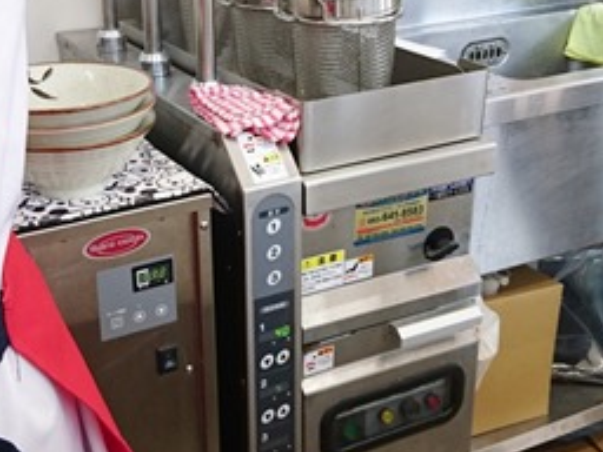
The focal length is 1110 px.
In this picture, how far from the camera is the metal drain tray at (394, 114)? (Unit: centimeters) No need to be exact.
149 cm, roughly.
